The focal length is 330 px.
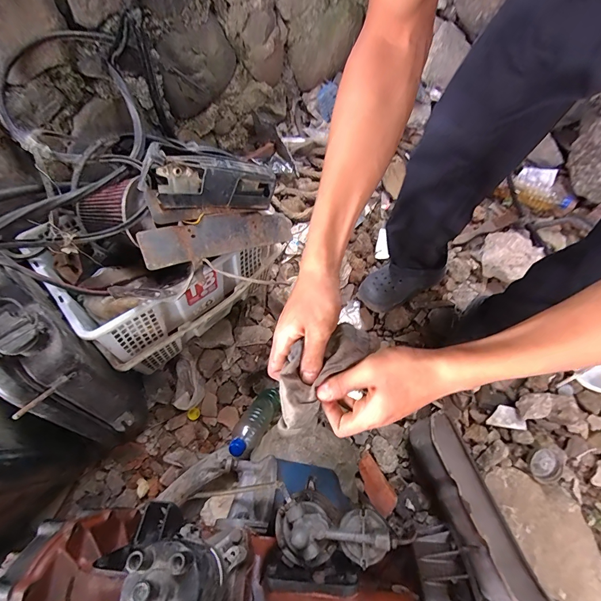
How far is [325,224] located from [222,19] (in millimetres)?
836

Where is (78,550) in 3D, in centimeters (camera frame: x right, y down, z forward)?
(-30.7, 34.5, 46.0)

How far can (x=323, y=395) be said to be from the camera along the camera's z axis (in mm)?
320

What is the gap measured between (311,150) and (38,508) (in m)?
1.254

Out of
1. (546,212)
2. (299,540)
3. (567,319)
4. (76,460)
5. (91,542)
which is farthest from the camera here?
(546,212)

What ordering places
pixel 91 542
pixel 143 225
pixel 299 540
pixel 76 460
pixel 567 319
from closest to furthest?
pixel 567 319 < pixel 299 540 < pixel 91 542 < pixel 143 225 < pixel 76 460

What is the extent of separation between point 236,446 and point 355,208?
56.1 centimetres

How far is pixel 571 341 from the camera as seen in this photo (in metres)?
0.260

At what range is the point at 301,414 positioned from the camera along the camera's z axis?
1.028 feet

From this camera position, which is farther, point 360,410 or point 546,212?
point 546,212

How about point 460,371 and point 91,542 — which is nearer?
point 460,371

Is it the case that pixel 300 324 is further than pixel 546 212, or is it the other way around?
pixel 546 212

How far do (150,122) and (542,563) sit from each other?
55.29 inches

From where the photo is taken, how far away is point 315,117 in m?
1.130

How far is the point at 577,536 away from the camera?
2.460 feet

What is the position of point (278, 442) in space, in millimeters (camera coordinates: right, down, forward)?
(-45, 296, 693)

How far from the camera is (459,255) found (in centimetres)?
102.3

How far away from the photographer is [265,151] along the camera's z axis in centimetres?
113.4

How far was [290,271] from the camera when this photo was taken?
1.022 m

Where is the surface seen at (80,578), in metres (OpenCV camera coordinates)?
(-0.275, 0.348, 0.416)

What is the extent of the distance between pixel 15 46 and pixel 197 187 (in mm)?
408

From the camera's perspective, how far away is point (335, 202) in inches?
13.32

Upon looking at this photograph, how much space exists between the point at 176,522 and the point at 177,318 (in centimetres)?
39.3
